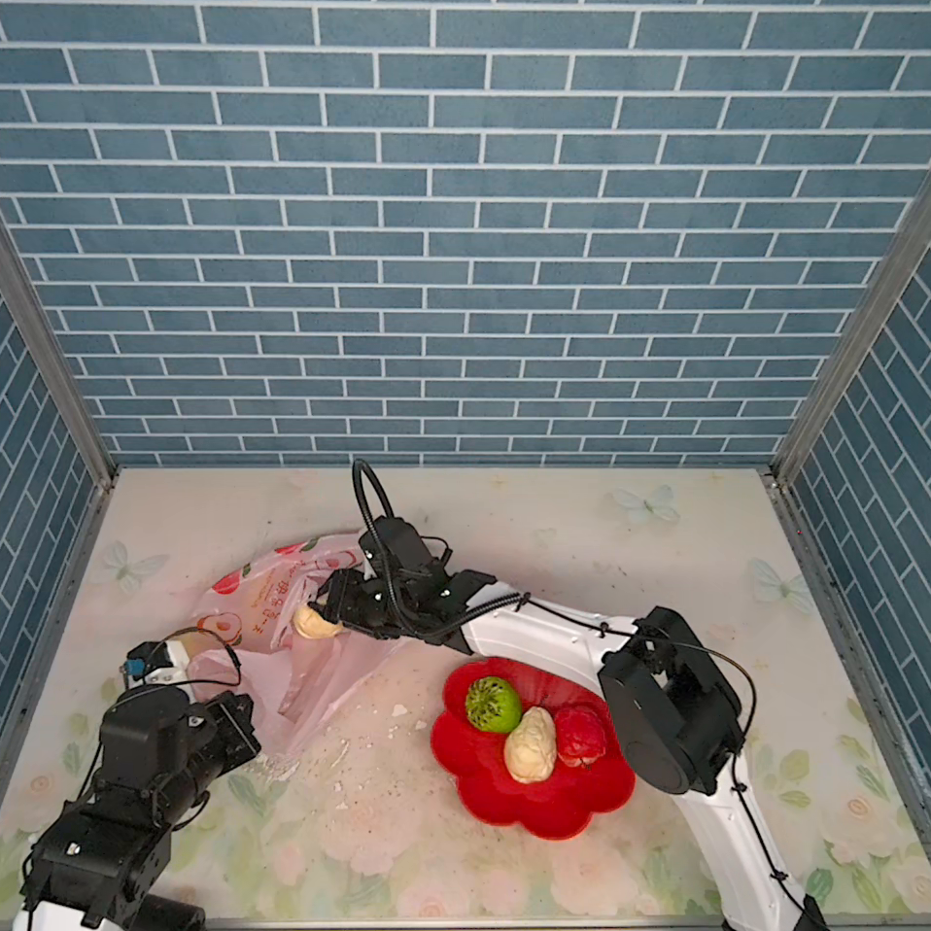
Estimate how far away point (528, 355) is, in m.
1.093
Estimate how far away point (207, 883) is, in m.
0.818
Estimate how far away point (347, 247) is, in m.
0.963
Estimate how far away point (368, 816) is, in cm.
86.3
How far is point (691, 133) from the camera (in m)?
0.854
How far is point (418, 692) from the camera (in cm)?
96.7
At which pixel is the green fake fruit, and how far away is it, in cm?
(494, 706), 87.8 cm
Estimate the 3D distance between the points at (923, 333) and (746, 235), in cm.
26.7
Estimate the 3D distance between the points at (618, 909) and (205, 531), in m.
0.791
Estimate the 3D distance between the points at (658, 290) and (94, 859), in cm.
95.8
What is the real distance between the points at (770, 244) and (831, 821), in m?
0.746
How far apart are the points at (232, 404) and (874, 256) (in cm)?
96.2
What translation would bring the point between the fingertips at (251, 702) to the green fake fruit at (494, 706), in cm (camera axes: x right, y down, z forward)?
27.5, 2.8, 9.9
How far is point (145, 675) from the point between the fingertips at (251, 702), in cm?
14.5
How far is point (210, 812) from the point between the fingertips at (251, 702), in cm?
19.3
